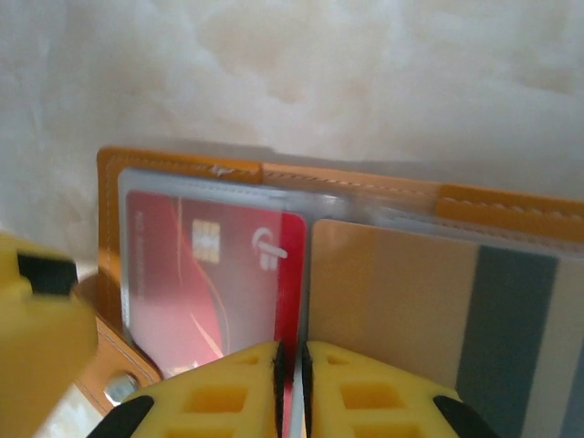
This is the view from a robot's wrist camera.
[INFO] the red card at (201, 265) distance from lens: 10 cm
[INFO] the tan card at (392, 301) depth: 8 cm
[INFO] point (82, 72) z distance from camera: 12 cm
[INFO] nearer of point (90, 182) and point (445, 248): Point (445, 248)
